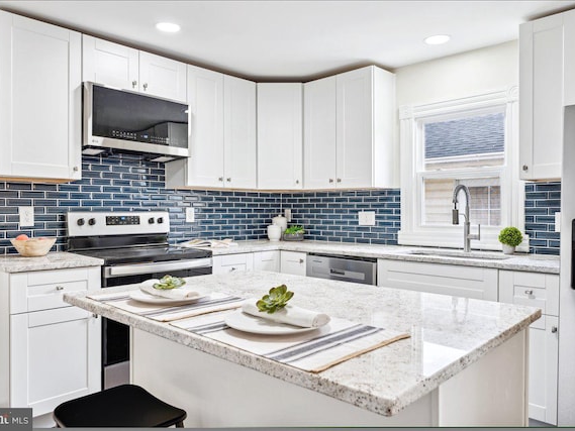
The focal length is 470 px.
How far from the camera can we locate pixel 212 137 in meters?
3.70

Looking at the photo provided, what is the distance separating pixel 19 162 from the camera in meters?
2.71

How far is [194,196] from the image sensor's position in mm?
3974

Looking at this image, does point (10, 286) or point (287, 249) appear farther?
point (287, 249)

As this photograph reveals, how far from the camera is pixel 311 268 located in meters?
3.62

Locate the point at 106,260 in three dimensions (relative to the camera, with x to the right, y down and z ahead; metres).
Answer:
(-1.05, 0.27, 2.72)

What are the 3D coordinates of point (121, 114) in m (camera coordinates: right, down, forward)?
(-1.09, -0.67, 3.08)

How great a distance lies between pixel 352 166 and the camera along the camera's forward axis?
3728mm

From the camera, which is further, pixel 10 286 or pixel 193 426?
pixel 10 286

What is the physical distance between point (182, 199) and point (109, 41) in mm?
1308

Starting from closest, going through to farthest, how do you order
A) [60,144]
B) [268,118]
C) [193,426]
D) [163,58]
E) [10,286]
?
[193,426]
[10,286]
[60,144]
[163,58]
[268,118]

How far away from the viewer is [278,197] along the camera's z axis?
4.68m

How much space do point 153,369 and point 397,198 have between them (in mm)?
2602

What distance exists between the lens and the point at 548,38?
275 cm

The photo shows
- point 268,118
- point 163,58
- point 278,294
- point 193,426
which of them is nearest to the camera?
point 278,294

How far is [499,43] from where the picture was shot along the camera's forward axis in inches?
128

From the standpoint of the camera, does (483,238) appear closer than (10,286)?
No

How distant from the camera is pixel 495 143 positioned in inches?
131

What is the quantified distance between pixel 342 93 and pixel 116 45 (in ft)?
5.68

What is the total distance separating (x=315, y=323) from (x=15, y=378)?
6.66ft

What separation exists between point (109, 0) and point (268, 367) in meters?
2.43

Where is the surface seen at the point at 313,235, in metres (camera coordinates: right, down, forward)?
(0.25, 0.19, 4.43)

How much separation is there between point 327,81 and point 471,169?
4.44 ft
